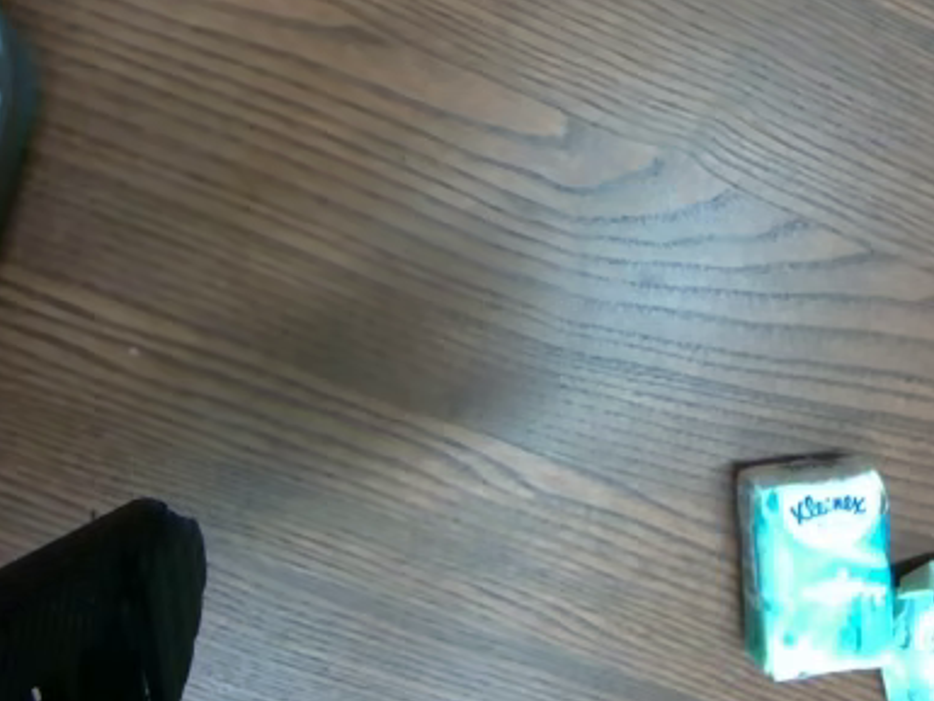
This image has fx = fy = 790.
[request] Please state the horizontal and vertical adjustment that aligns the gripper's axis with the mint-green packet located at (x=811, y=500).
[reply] 0.09m right, 0.13m down
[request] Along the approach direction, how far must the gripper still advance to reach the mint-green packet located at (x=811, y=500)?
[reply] around 0.15m
